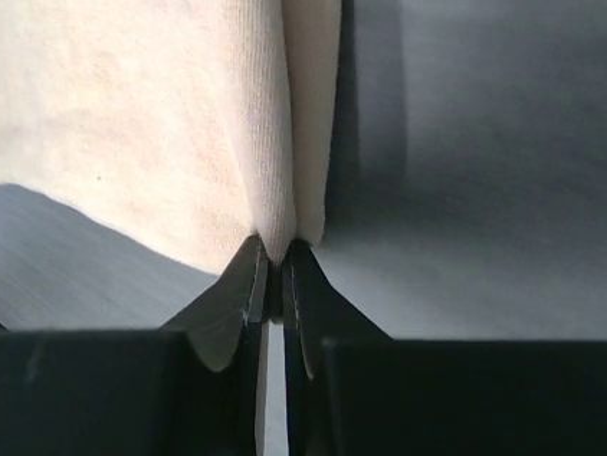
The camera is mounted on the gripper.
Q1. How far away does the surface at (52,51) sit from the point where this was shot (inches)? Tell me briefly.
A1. The camera is separated from the surface at (52,51) by 7.1 in.

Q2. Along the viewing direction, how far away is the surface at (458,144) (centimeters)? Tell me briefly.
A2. The camera sees the surface at (458,144) at a depth of 11.8 cm.

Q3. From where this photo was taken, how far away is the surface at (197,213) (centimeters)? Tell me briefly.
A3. In this image, the depth of the surface at (197,213) is roughly 16.9 cm.

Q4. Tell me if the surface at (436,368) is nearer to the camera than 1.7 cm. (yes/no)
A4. No.

